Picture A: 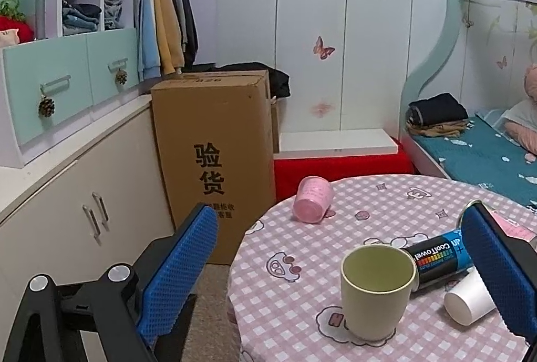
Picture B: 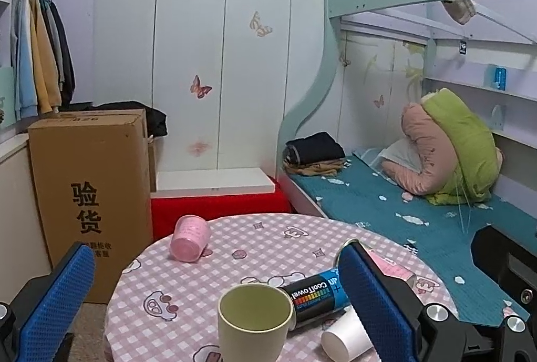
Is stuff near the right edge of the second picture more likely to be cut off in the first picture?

Yes

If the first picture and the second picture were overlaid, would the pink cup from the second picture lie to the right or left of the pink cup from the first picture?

Left

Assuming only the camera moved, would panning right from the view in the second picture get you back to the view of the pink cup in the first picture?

No

